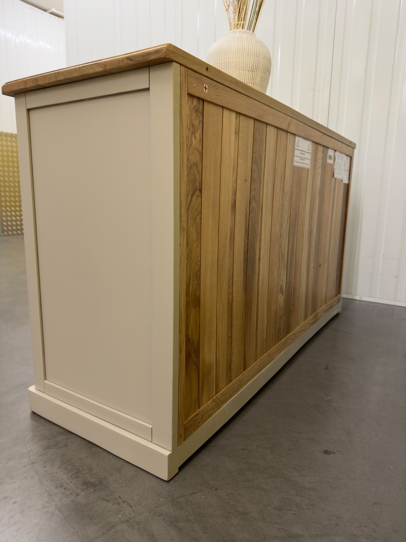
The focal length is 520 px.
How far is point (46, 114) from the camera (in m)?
1.186
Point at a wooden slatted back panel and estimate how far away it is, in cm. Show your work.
Location: (248, 240)
Edge pixels: (186, 438), (259, 104)
Apparent span = sqrt((259 - 186)^2 + (438 - 104)^2) = 342 px
Actual span: about 86.0 cm
Distance from the camera = focal length * actual span / apparent span = 520 * 86.0 / 342 = 130.8 cm
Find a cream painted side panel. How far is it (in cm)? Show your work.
Location: (95, 247)
Edge pixels: (89, 101), (105, 405)
Apparent span = sqrt((105 - 89)^2 + (405 - 101)^2) = 304 px
Actual span: about 68.1 cm
Distance from the camera = focal length * actual span / apparent span = 520 * 68.1 / 304 = 116.5 cm
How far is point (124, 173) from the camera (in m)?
1.084
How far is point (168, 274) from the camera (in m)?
1.044
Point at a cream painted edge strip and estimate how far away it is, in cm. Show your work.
Location: (165, 252)
Edge pixels: (165, 65), (165, 447)
Apparent span = 447 - 65 = 382 px
Actual span: about 76.5 cm
Distance from the camera = focal length * actual span / apparent span = 520 * 76.5 / 382 = 104.1 cm
